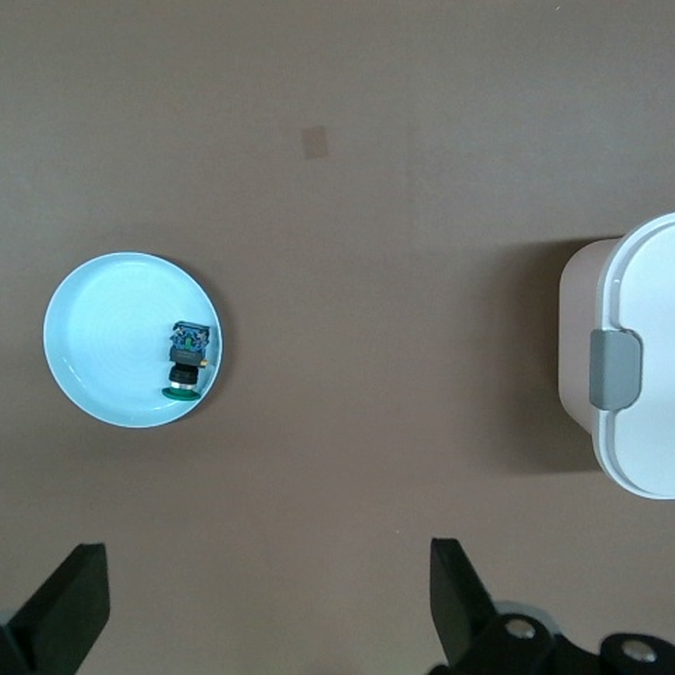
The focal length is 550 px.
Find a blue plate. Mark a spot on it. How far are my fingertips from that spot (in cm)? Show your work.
Where the fingertips would meet: pixel (272, 549), depth ≈ 16.4 cm
Blue plate: pixel (113, 312), depth ≈ 57.9 cm
Forward = object depth - fingertip depth = 57.9 - 16.4 = 41.5 cm
Right of the fingertips ≈ -19.6 cm
Down from the fingertips ≈ -9.5 cm
Straight-line distance = sqrt(forward^2 + right^2 + down^2) = sqrt(41.5^2 + (-19.6)^2 + (-9.5)^2) = 46.9 cm
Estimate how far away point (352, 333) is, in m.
0.58
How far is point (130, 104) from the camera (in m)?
0.54
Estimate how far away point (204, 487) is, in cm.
61.8
